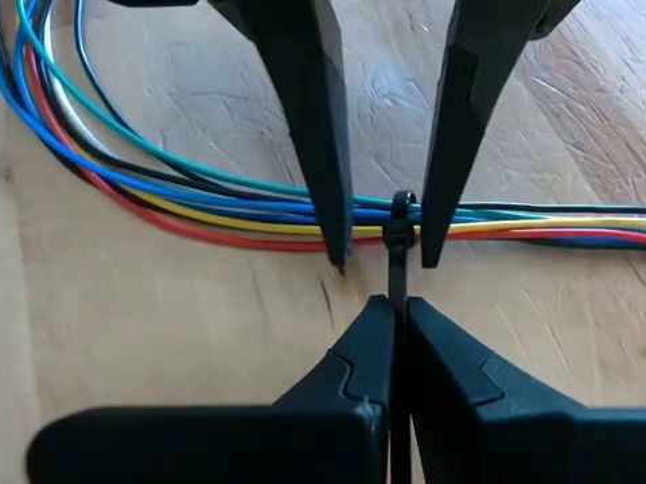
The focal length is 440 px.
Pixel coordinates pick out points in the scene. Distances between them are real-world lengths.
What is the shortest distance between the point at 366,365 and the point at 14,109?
0.520 ft

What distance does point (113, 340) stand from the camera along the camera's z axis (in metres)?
0.126

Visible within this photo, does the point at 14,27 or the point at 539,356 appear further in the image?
the point at 14,27

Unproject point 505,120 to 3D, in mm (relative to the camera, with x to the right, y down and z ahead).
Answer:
(65, -43, 151)

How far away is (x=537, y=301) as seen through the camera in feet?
0.411

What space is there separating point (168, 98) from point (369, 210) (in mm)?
83

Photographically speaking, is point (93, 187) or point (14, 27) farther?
point (14, 27)

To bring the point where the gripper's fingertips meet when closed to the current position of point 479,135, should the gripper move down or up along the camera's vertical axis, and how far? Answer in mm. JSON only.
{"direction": "up", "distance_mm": 44}

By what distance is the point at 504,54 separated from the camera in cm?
9.2

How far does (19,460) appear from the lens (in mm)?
115

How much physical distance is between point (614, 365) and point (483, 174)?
7.0 centimetres

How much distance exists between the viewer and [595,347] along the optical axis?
11.9 cm

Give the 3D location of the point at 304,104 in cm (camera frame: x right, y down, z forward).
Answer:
(-0.4, -3.2, 10.3)

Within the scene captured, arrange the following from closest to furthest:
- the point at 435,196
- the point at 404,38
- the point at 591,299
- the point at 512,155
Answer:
the point at 435,196 < the point at 591,299 < the point at 512,155 < the point at 404,38

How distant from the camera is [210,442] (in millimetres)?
35

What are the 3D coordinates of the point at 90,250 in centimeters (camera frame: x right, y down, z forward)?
(-7.0, 0.3, 13.7)

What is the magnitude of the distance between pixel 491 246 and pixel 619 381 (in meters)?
0.052

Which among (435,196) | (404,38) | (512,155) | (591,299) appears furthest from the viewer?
(404,38)

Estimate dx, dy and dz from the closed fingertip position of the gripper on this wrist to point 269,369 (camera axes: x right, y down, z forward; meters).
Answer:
(-0.034, 0.016, 0.013)

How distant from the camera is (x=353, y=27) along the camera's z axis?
0.556 feet

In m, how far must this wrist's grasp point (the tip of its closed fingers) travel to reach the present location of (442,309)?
0.024

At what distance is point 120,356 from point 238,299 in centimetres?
3.5

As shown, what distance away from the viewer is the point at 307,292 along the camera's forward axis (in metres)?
0.129

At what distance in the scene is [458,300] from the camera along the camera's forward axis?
0.416ft

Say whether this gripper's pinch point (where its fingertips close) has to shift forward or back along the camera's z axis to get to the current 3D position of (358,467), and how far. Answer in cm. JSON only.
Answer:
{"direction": "back", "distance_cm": 7.3}

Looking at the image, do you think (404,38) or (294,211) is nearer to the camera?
(294,211)

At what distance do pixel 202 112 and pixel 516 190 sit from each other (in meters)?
0.111
